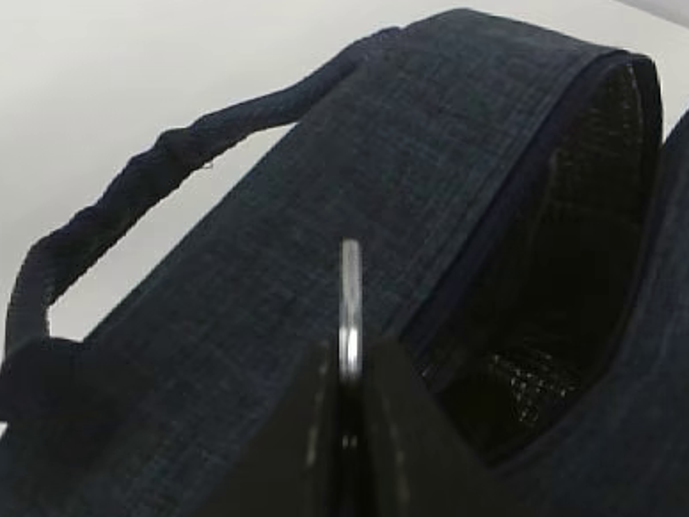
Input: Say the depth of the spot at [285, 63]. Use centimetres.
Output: approx. 54.2 centimetres
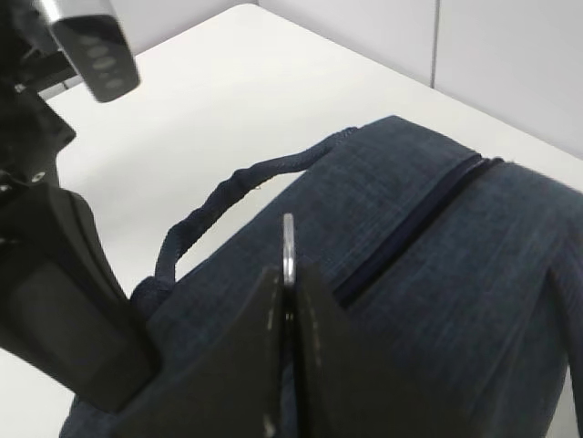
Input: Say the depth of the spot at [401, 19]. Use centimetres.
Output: approx. 53.3 centimetres
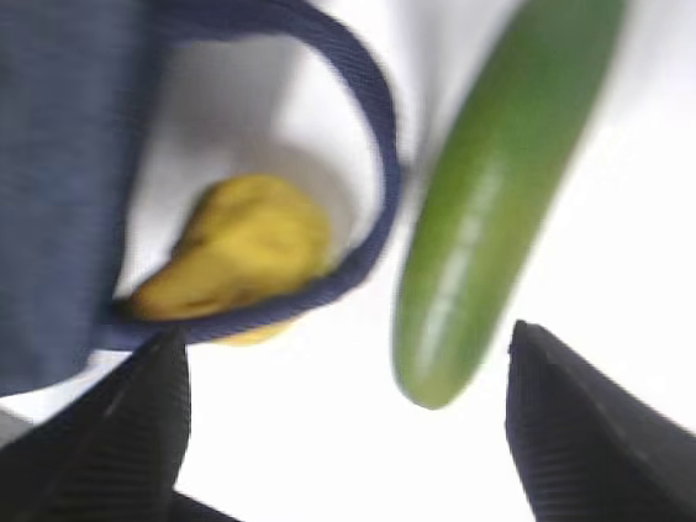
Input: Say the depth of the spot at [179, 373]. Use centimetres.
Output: approx. 11.3 centimetres
